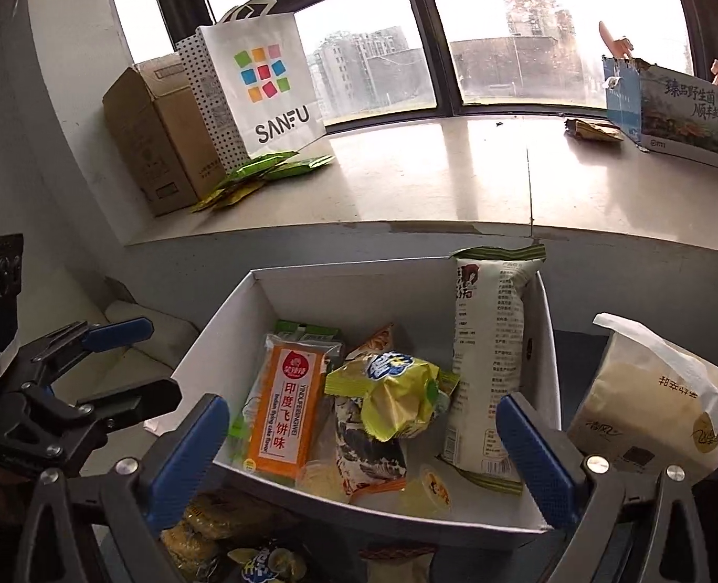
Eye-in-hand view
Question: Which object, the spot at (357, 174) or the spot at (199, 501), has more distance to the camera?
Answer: the spot at (357, 174)

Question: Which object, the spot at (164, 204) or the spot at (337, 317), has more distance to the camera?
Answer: the spot at (164, 204)

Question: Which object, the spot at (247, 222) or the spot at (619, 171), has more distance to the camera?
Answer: the spot at (247, 222)

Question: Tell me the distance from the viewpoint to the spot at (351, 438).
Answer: approximately 9.0 inches

